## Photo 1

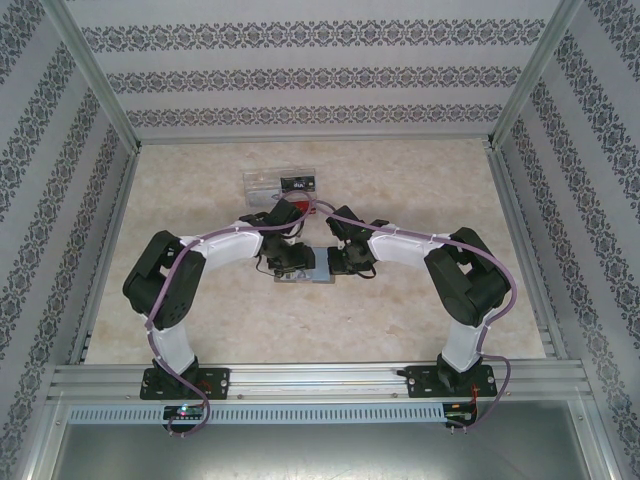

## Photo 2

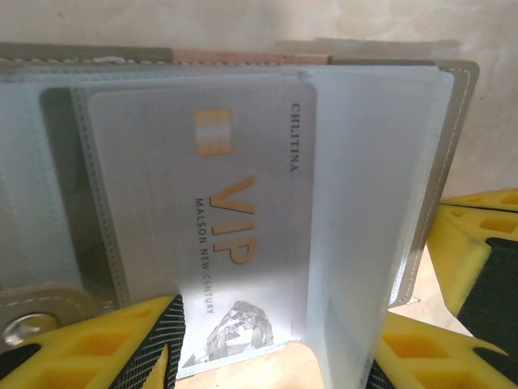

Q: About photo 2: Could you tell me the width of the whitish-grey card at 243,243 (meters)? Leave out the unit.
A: 0.057
